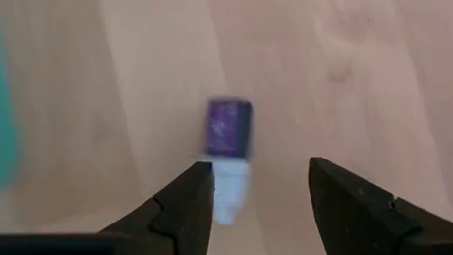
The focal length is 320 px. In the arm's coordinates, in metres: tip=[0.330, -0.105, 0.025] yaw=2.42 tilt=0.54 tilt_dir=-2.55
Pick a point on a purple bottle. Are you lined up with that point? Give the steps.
Purple bottle: at (229, 137)
Going straight down, the gripper lands at: (249, 167)
Gap right in the image ≈ -0.008 m
Gap up in the image ≈ 0.012 m
Image right, in the arm's axes = (cos(yaw), sin(yaw)) = (cos(2.42), sin(2.42)) = (-0.751, 0.661)
Image up, in the arm's axes = (-sin(yaw), cos(yaw)) = (-0.661, -0.751)
Move = gap right * image right + gap up * image up = -0.008 * (-0.751, 0.661) + 0.012 * (-0.661, -0.751) = (-0.002, -0.014) m
New position = tip + move = (0.330, -0.105) + (-0.002, -0.014) = (0.328, -0.119) m
Length of the move = sqrt((-0.002)^2 + (-0.014)^2) = 0.014 m
Lined up (within 0.02 m)? 0.014 < 0.02, so yes
